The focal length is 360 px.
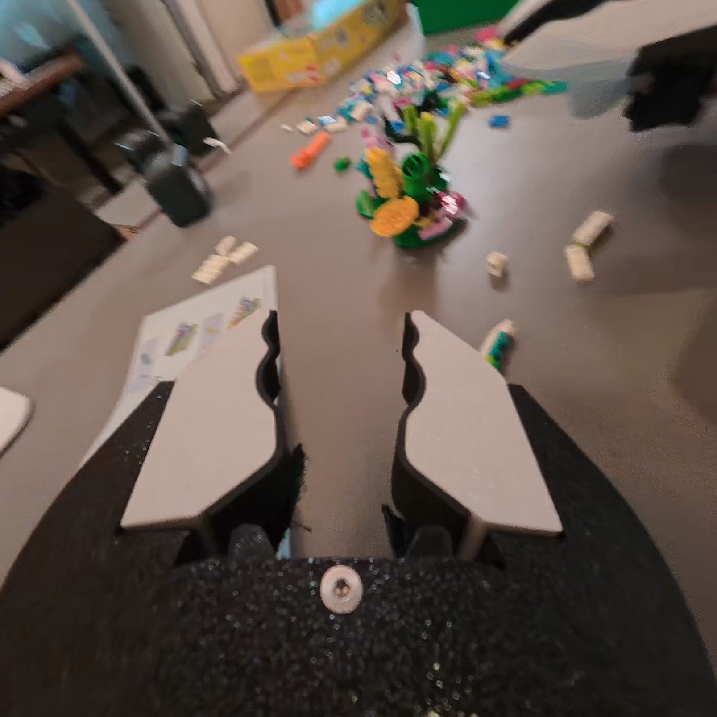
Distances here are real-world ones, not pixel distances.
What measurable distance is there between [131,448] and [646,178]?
1.004 ft

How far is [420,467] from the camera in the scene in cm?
7.3

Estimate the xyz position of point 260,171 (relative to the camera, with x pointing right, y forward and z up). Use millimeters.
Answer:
(-123, 427, 232)

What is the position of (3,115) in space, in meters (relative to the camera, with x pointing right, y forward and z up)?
(-1.238, 1.135, 0.846)

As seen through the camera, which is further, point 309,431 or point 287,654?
point 309,431

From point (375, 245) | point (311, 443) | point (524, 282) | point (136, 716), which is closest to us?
point (136, 716)

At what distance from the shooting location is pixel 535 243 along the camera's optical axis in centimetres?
22.6

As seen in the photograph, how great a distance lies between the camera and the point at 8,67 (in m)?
1.213

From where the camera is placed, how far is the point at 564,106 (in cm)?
30.7

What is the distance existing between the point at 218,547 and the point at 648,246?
0.246m

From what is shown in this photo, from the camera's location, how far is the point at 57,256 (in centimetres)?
44.7

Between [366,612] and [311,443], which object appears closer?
[366,612]

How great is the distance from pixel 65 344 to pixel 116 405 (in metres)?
0.137

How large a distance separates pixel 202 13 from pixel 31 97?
359.3cm

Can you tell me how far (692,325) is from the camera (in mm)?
170

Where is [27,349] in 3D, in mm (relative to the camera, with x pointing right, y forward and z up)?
(-334, 343, 9)

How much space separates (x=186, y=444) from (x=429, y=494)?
0.050 meters

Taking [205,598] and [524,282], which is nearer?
[205,598]

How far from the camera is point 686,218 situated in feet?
0.671

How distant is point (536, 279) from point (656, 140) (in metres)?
0.147

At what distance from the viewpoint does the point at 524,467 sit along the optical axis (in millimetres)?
74

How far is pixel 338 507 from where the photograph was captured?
168 millimetres

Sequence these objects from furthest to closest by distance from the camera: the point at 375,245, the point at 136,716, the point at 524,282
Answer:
1. the point at 375,245
2. the point at 524,282
3. the point at 136,716
